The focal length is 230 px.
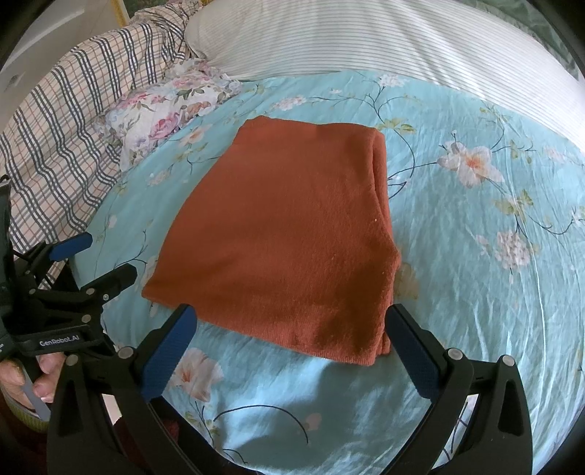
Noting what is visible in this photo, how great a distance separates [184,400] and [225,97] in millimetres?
713

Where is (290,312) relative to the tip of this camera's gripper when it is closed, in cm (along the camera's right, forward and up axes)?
(0.0, 2.6, -1.5)

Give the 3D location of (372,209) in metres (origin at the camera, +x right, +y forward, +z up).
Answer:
(0.073, 0.187, 0.027)

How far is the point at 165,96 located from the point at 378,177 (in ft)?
2.129

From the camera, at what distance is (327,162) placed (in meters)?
0.241

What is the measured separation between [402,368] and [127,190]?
0.577 m

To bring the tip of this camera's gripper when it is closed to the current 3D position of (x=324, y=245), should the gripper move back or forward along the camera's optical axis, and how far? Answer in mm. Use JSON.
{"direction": "forward", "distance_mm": 49}

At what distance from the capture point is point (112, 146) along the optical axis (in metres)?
0.464

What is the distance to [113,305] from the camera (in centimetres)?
23.0

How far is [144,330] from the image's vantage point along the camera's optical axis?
197mm

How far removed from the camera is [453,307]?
0.136 meters

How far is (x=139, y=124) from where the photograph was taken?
465 mm

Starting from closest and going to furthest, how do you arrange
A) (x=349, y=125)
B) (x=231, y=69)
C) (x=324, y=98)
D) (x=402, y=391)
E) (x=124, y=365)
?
1. (x=124, y=365)
2. (x=402, y=391)
3. (x=349, y=125)
4. (x=324, y=98)
5. (x=231, y=69)

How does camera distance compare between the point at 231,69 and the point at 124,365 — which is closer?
the point at 124,365

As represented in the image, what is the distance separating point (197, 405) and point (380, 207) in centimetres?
24.6

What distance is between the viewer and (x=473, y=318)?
0.396ft

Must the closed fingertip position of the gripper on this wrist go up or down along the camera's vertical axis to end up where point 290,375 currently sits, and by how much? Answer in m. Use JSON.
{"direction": "down", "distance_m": 0.068}

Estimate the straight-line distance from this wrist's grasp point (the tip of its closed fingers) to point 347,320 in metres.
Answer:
0.043

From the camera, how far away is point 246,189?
240mm

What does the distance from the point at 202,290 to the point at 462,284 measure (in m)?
0.224

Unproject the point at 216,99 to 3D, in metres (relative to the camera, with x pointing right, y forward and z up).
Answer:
(-0.217, 0.553, 0.425)

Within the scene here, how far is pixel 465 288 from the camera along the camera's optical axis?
139 mm

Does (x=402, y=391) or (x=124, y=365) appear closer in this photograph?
(x=124, y=365)

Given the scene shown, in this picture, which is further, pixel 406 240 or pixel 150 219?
pixel 150 219

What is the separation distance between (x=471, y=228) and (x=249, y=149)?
0.988 feet

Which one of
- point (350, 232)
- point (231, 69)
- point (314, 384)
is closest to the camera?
point (314, 384)

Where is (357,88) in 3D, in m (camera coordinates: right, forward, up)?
(0.148, 0.387, 0.327)
